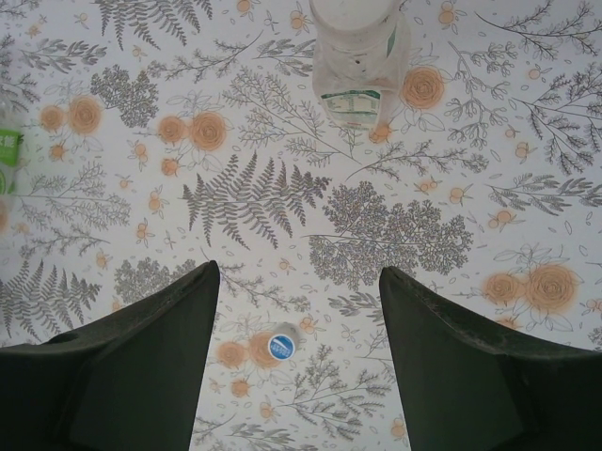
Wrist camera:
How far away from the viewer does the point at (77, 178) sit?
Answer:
Roughly 41.4 centimeters
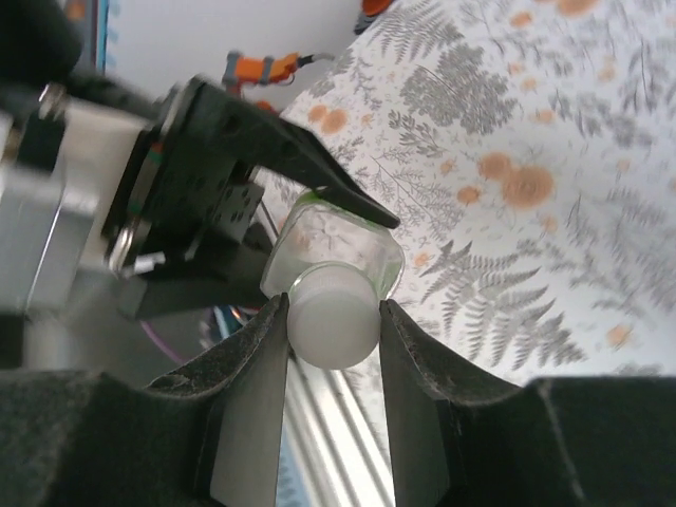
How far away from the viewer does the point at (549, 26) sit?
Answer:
Roughly 44.5 centimeters
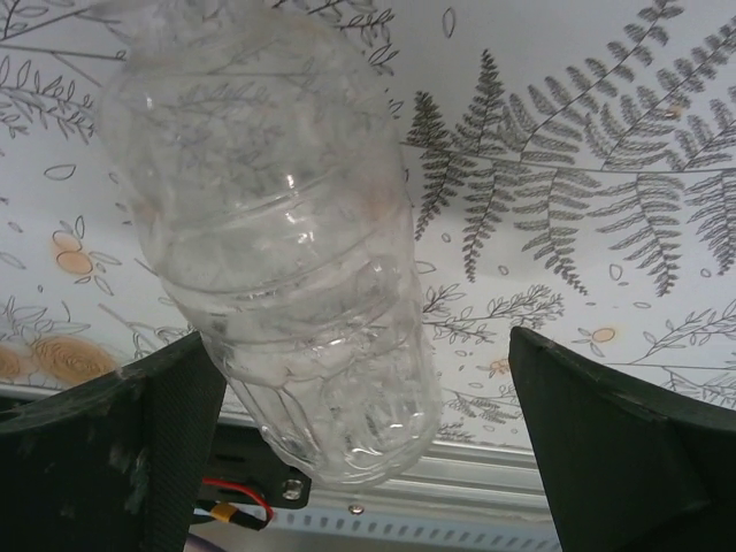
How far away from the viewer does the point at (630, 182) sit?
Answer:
Roughly 13.9 centimeters
